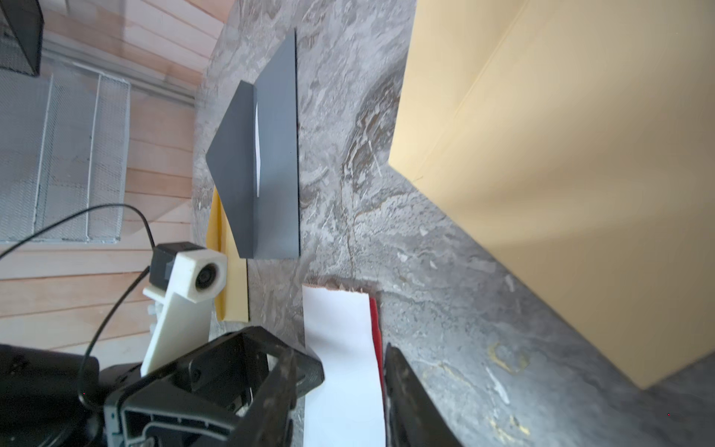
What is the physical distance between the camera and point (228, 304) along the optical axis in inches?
15.01

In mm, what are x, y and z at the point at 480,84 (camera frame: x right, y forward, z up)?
(66, 119, 61)

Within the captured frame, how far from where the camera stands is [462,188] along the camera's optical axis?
0.124 metres

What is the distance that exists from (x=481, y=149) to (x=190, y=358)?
22.1 cm

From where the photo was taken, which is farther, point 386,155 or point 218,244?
point 218,244

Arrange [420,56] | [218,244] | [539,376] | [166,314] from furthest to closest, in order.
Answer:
[218,244]
[166,314]
[420,56]
[539,376]

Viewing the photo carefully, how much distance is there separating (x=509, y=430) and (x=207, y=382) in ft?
0.626

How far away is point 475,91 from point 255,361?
23.8cm

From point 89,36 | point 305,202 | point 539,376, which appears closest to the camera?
point 539,376

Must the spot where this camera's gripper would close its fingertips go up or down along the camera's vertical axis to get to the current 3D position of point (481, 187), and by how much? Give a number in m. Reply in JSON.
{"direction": "up", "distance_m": 0.065}

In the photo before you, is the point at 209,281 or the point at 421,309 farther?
the point at 209,281

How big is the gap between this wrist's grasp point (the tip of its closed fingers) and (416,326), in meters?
0.061

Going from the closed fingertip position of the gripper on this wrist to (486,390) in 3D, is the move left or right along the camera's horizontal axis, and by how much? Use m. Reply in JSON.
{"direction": "right", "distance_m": 0.064}

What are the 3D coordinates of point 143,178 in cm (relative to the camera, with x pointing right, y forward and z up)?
(-49.8, 62.4, 9.7)

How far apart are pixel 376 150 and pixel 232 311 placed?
0.322 meters

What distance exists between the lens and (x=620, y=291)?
3.27 inches

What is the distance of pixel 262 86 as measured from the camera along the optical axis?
32.3 cm

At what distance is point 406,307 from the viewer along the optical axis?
14.6cm

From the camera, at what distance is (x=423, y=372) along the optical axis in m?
0.136

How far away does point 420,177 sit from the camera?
0.466ft

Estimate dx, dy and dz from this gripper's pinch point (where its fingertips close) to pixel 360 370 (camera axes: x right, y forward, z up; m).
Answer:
(0.011, 0.076, -0.045)

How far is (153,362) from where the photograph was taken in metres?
0.170

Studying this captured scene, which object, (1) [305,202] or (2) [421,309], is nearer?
(2) [421,309]

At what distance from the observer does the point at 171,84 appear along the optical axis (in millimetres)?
679

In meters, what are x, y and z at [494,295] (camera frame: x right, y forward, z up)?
(0.068, 0.112, -0.031)

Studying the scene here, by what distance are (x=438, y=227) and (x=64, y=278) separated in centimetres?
75.6

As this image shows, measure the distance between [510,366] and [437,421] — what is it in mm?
66
